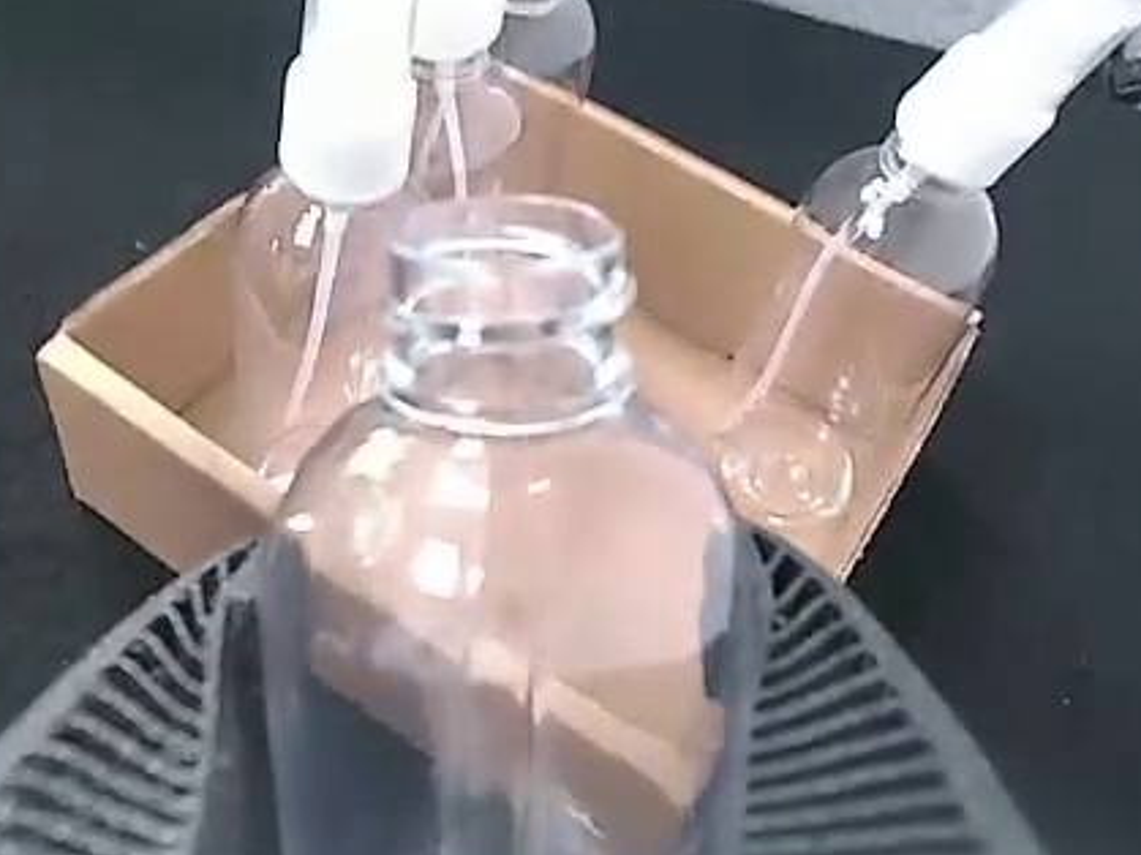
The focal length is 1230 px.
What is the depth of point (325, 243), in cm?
22.1
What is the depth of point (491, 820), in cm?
10.0
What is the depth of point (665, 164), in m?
0.302
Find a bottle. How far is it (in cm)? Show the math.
Location: (905, 202)
Edges: (826, 169), (989, 272)
Size in pixels = √((989 − 826)² + (272 − 169)²) = 193 px
Real size ≈ 3.8 cm
Distance from the camera = focal length × real size / size in pixels = 1230 × 3.8 / 193 = 24.2 cm
